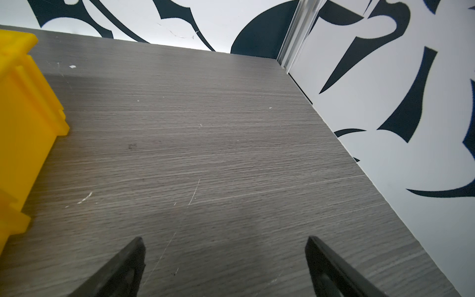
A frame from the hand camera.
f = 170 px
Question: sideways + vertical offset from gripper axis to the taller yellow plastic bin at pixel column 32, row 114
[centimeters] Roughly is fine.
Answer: left by 16 / up by 5

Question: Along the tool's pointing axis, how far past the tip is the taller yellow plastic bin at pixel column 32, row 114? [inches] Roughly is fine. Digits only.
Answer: 3

